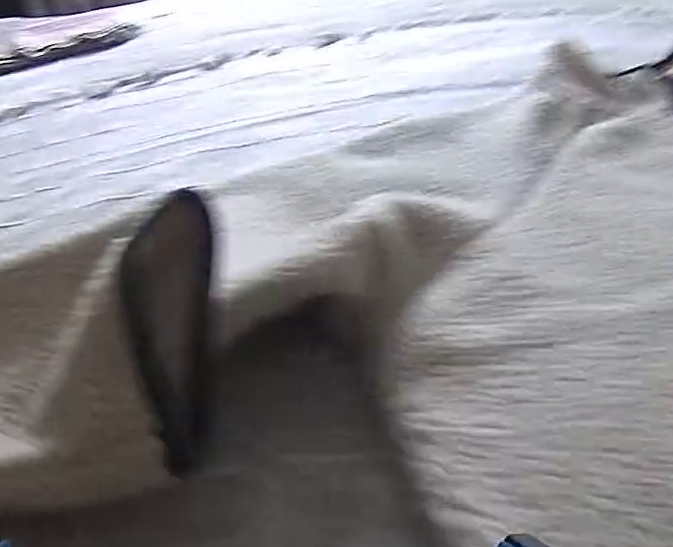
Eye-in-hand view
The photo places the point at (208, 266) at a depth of 0.224 meters.
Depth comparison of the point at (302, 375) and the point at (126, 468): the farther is the point at (302, 375).
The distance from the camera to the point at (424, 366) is 0.239 meters.
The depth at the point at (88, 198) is 0.460 meters.
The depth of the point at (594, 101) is 0.459 meters.
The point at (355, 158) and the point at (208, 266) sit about 0.213 meters from each other.
